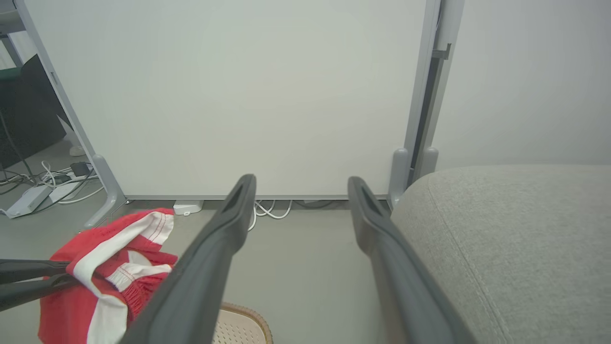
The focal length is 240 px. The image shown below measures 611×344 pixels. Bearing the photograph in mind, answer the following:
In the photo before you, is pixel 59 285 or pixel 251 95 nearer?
pixel 59 285

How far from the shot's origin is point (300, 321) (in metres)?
0.51

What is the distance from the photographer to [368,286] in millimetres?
563

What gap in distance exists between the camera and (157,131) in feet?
2.24

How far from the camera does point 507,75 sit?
0.53 meters

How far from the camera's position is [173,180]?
77.5 cm

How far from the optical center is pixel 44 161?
1.30 metres

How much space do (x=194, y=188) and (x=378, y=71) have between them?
2.163ft

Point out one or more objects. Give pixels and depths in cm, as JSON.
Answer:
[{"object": "white partition panel", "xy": [238, 95], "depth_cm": 61.1}]

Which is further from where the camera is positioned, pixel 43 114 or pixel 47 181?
pixel 43 114

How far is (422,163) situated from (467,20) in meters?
0.35

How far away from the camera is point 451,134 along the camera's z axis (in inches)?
24.47

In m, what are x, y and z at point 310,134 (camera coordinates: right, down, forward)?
(0.018, -0.101, 0.649)

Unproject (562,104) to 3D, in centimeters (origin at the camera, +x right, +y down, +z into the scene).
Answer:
(65.1, -16.4, 54.7)

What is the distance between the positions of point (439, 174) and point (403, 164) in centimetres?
30.8

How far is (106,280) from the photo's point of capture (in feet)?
0.70

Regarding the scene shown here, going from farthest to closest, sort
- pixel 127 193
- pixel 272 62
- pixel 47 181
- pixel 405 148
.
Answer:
pixel 47 181 > pixel 127 193 > pixel 405 148 > pixel 272 62

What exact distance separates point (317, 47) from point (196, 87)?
12.87 inches
